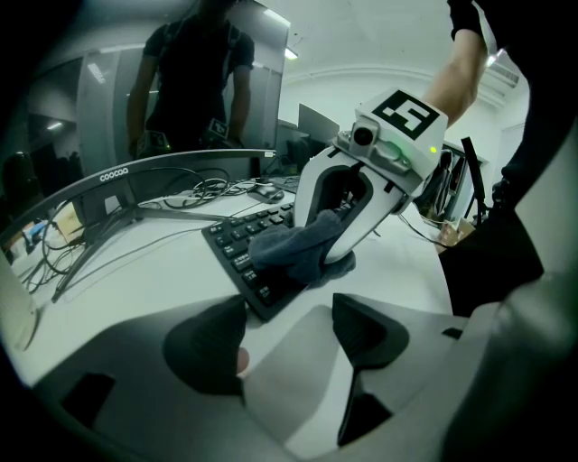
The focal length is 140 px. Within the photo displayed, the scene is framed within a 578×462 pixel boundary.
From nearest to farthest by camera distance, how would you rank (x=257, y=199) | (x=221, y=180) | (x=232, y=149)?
(x=232, y=149), (x=257, y=199), (x=221, y=180)

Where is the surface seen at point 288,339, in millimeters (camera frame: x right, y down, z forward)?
(-1, 80, 83)

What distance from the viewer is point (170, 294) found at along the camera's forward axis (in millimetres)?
97

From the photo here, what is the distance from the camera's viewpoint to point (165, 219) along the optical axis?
0.211 m

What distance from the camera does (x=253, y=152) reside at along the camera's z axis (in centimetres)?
26.2

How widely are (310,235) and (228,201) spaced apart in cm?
27.6

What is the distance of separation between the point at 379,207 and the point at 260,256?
122 mm

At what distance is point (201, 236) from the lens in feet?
0.591

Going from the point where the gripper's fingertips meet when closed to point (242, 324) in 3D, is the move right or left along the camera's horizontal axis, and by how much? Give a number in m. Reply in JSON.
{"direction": "left", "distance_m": 0.039}

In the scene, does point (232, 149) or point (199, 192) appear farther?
point (199, 192)

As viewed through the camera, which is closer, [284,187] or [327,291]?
[327,291]

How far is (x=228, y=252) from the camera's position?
0.124 m

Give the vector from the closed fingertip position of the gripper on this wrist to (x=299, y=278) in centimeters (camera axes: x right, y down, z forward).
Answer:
(0.0, -0.9, 1.0)

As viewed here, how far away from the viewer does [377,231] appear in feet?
0.791

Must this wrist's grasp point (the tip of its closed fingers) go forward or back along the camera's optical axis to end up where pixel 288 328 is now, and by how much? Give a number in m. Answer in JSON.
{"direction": "back", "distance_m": 0.019}

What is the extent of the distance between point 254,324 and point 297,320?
0.034 m

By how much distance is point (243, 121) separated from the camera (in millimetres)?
217

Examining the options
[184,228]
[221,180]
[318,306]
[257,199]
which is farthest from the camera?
[221,180]

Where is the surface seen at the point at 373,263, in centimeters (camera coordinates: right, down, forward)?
(10.9, 4.5, 16.1)

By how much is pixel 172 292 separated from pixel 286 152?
0.626 meters

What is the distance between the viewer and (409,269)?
152mm

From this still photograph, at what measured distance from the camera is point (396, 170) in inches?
4.62

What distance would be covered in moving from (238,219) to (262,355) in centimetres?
15.2

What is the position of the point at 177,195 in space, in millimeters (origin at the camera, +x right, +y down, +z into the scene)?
(-315, -97, 311)

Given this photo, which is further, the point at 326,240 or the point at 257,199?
the point at 257,199

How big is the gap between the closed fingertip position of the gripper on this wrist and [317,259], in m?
0.033

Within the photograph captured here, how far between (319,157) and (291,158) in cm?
52.3
